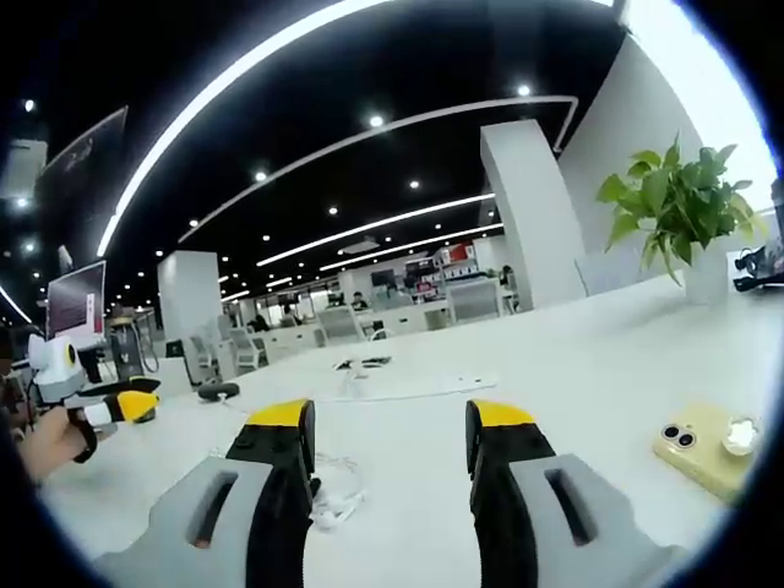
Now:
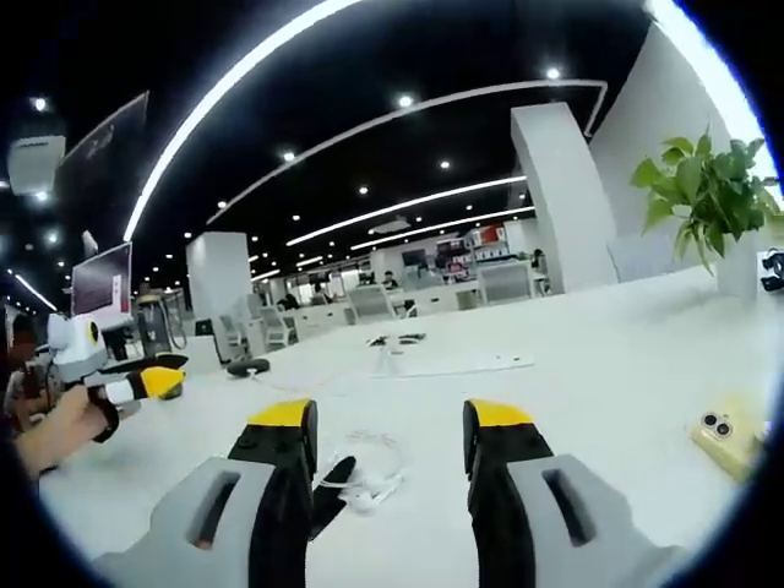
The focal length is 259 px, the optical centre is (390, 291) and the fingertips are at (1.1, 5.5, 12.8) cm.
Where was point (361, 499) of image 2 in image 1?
[325, 517]
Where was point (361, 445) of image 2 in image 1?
[325, 467]
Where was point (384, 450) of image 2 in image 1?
[345, 472]
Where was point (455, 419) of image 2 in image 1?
[417, 441]
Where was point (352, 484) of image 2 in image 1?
[317, 504]
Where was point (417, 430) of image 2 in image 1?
[379, 453]
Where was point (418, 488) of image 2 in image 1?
[380, 507]
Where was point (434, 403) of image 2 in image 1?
[398, 426]
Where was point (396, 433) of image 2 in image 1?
[358, 455]
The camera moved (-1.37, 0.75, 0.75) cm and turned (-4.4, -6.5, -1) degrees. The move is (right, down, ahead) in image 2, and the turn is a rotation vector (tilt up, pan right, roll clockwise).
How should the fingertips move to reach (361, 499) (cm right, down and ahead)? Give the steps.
Match in image 1: (325, 517)
Lens distortion: too large to triangulate
Estimated depth ≈ 13.8 cm
Right of the camera ≈ -2.0 cm
Down from the camera ≈ 14.6 cm
From the fingertips = (right, down, depth) - fingertips = (-2.0, 14.6, 13.8) - (1.1, 5.5, 12.8) = (-3.1, 9.1, 1.0) cm
Is that point where the fingertips would close? no
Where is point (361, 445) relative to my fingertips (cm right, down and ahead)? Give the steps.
Match in image 1: (325, 467)
Lens distortion: too large to triangulate
Estimated depth ≈ 21.7 cm
Right of the camera ≈ -2.7 cm
Down from the camera ≈ 14.8 cm
From the fingertips = (right, down, depth) - fingertips = (-2.7, 14.8, 21.7) - (1.1, 5.5, 12.8) = (-3.8, 9.3, 8.9) cm
Is that point where the fingertips would close? no
